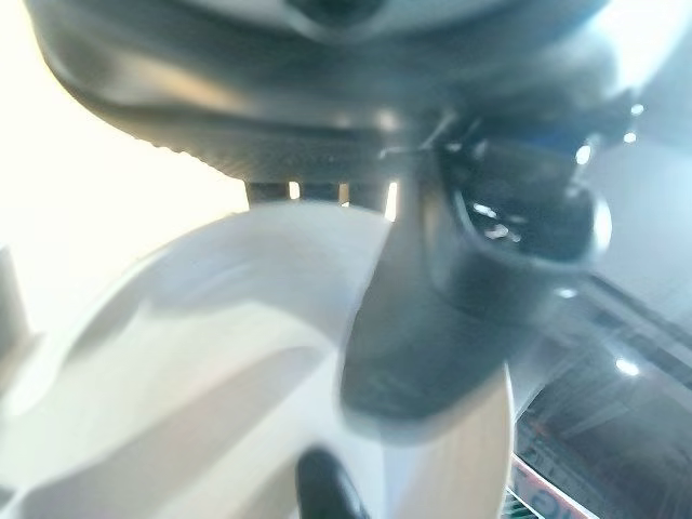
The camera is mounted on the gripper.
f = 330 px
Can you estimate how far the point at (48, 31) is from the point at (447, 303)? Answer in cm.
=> 8.2 cm
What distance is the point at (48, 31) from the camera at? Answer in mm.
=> 47 mm
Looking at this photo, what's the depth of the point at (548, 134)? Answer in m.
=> 0.075 m
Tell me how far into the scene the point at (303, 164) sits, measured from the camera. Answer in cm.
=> 6.8 cm
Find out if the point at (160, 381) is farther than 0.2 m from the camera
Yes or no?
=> No
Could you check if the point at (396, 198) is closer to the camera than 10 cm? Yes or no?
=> Yes
